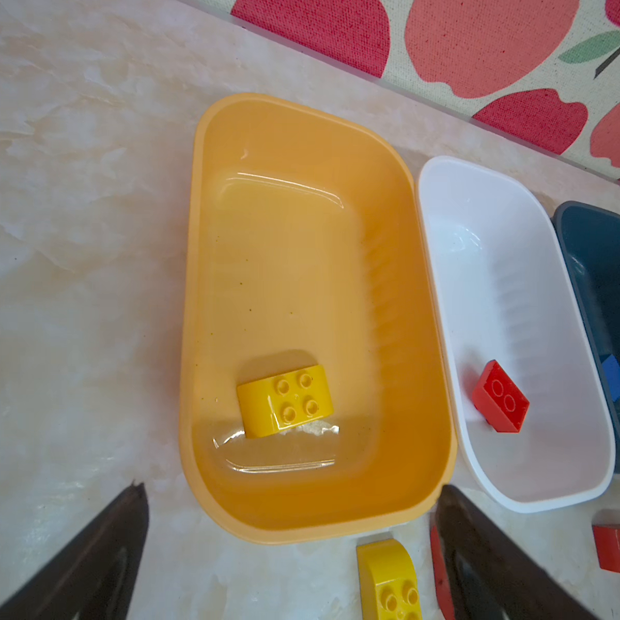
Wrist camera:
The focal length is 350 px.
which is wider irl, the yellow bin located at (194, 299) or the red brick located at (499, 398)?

the yellow bin

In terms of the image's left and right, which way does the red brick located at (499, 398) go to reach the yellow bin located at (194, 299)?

left

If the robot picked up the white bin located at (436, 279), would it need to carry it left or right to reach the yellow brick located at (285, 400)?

left

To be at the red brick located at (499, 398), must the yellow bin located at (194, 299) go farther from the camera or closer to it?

farther

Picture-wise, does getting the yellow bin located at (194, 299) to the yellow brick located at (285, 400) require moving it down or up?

down

